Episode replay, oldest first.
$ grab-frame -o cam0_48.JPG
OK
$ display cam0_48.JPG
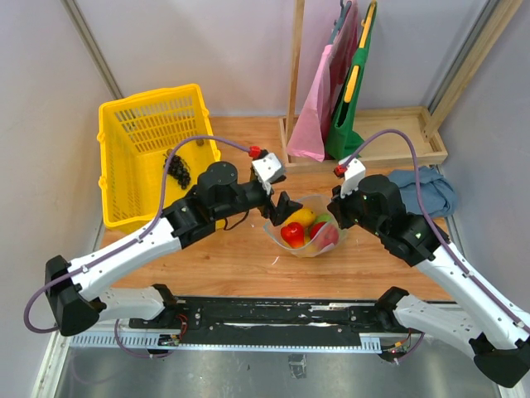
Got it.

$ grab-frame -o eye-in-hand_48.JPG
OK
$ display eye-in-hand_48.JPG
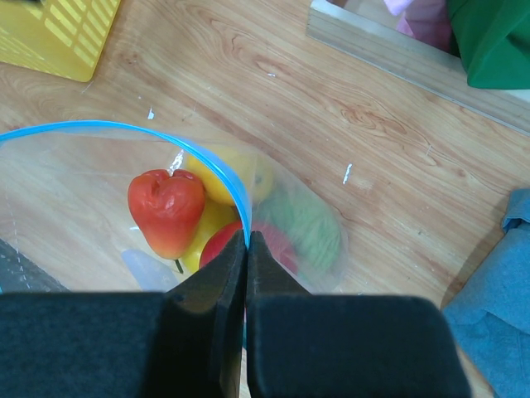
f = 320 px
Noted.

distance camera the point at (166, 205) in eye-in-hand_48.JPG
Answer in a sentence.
I'd estimate 25.0 centimeters.

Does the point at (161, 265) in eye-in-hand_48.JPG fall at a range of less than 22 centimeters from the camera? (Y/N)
N.

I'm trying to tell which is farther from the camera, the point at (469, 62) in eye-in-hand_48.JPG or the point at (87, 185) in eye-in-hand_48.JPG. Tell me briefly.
The point at (87, 185) in eye-in-hand_48.JPG.

